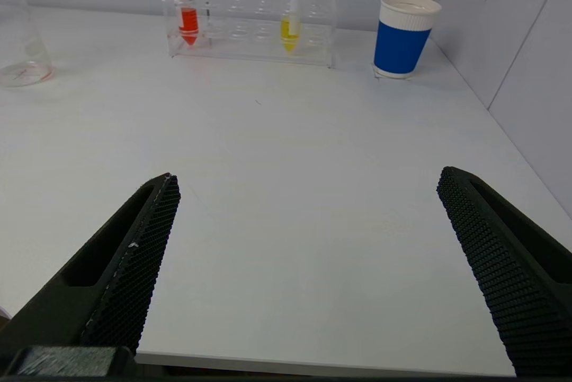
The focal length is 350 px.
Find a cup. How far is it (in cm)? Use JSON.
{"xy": [408, 17], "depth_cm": 42.5}
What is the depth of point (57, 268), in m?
0.237
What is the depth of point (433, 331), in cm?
22.0
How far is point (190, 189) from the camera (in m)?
0.302
